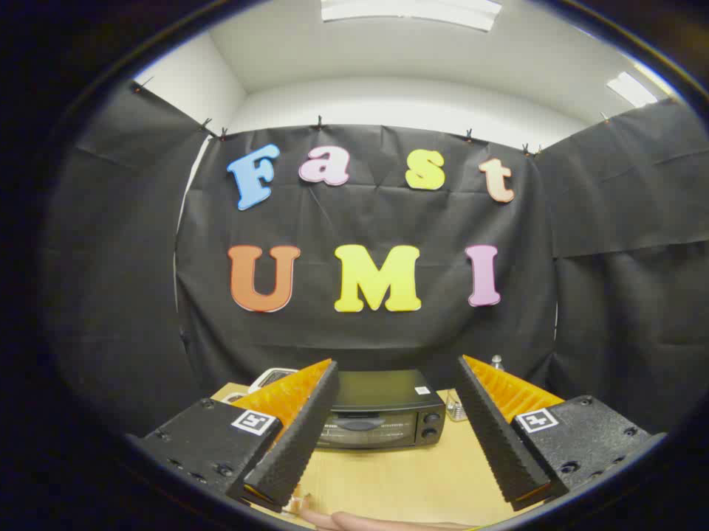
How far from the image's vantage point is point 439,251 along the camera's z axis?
100.5 cm

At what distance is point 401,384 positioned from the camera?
1.785 ft

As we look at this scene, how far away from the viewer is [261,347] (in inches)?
35.33

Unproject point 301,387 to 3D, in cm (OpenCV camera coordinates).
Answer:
(-3.0, 7.1, 10.9)

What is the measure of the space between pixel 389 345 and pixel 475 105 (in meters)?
1.763

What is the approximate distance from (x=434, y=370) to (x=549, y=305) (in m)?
0.689

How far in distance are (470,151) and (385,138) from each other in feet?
1.597

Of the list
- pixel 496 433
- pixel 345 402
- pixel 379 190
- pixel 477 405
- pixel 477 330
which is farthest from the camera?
pixel 379 190

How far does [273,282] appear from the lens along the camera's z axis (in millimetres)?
973

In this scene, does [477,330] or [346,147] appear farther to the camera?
[346,147]

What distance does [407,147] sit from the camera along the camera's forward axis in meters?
1.121

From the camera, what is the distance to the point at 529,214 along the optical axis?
3.303 feet

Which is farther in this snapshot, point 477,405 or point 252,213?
point 252,213

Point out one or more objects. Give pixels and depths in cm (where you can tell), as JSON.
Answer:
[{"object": "toaster oven", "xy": [383, 419], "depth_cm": 40.5}, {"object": "wooden tabletop", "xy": [399, 479]}]

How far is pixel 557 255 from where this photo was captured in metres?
0.920

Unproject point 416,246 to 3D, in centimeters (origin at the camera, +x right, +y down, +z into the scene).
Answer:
(26.4, -9.5, 102.0)

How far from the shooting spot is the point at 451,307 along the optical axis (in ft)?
3.047

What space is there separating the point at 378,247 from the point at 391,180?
0.392 meters
